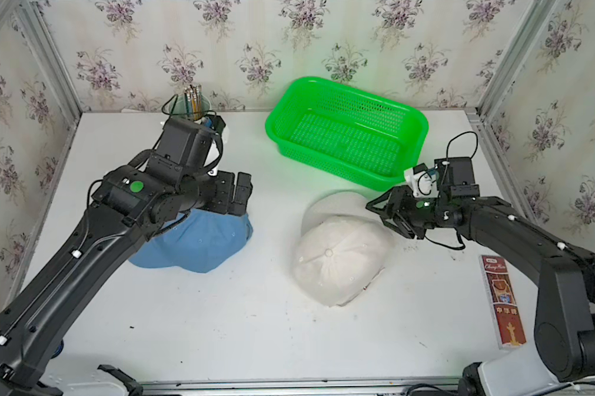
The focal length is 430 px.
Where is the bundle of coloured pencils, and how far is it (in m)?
(193, 94), 1.022 m
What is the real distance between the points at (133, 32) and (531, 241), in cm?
95.4
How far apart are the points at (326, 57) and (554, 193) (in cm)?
64.4
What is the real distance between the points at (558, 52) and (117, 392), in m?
1.126
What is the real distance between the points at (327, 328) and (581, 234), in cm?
59.5
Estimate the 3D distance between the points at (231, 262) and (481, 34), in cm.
84.2
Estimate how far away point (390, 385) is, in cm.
80.0
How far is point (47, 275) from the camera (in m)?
0.435
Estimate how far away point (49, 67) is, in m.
1.094
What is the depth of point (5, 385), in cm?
37.3
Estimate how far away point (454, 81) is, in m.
1.208
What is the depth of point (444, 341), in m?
0.829
